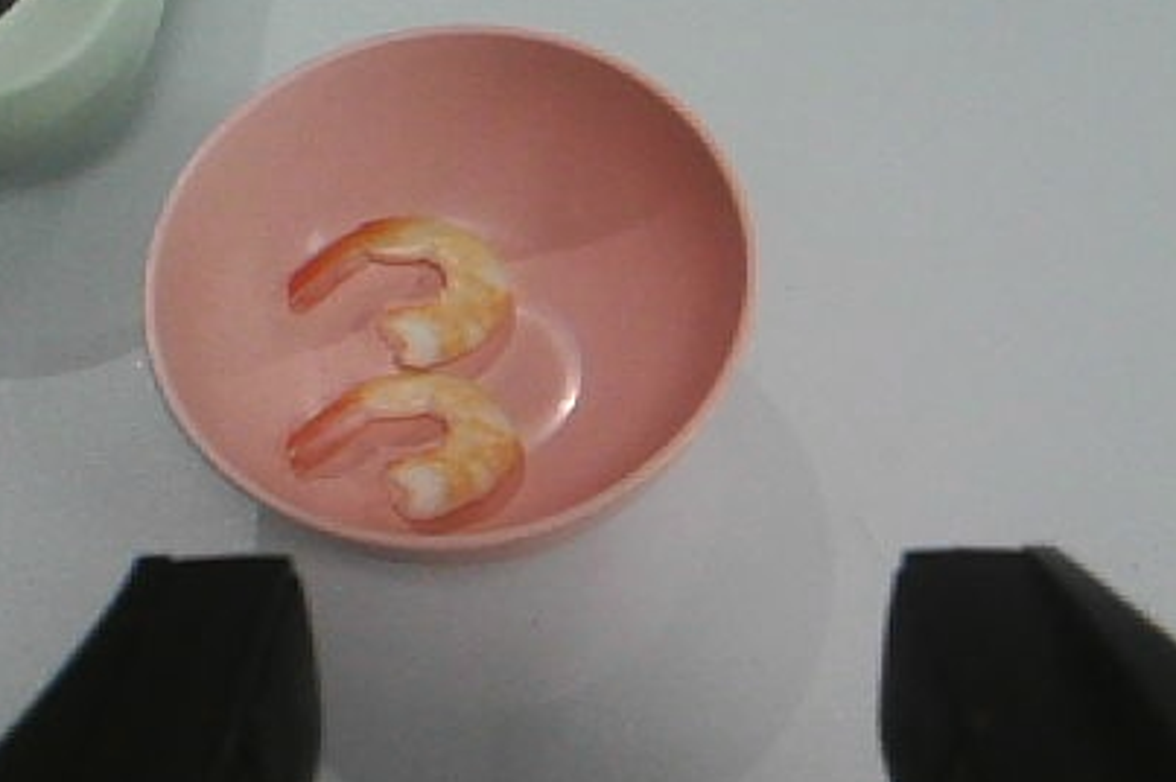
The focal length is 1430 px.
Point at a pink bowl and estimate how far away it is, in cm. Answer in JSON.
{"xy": [512, 132], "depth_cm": 36.8}
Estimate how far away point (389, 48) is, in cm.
35.2
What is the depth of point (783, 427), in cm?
36.1
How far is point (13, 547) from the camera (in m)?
0.35
